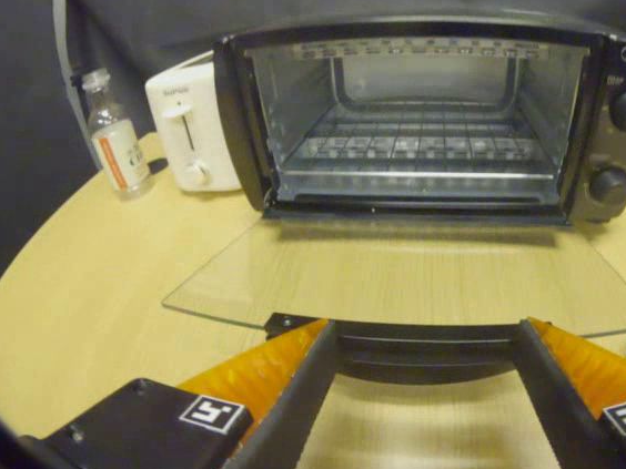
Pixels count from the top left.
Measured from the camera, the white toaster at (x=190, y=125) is 36.9 cm away.
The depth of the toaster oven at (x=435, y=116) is 40.1 cm.
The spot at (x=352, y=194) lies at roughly 31.2 cm from the camera.
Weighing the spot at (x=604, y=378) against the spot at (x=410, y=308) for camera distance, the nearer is the spot at (x=604, y=378).
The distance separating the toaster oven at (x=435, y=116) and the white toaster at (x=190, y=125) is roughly 29.7 cm.
